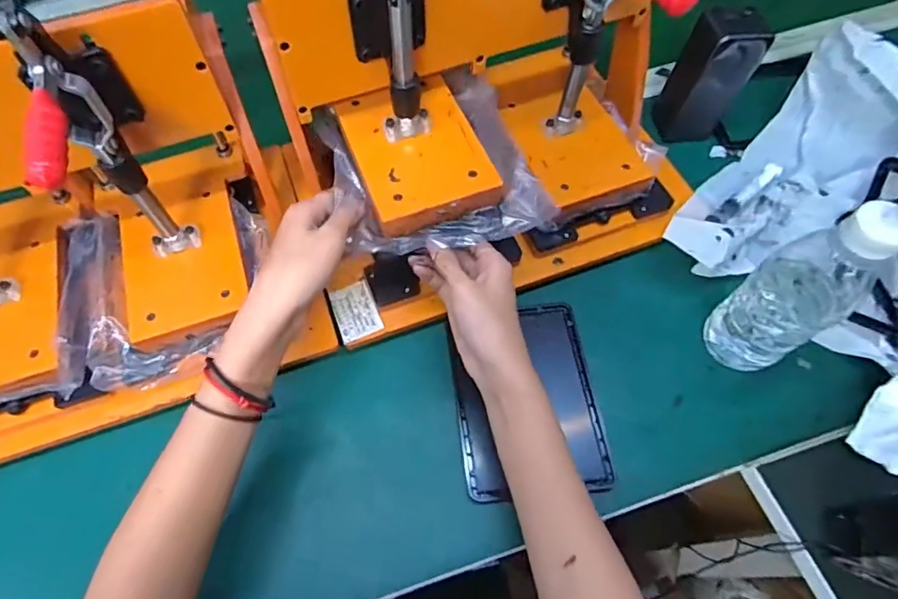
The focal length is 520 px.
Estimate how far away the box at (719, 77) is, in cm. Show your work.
Edges: (737, 8), (687, 142)
Actual size ≈ 14.6 cm
Apparent size = √((737 − 687)² + (142 − 8)²) = 143 px
Depth = focal length × actual size ÷ apparent size = 520 × 14.6 ÷ 143 = 53.1 cm
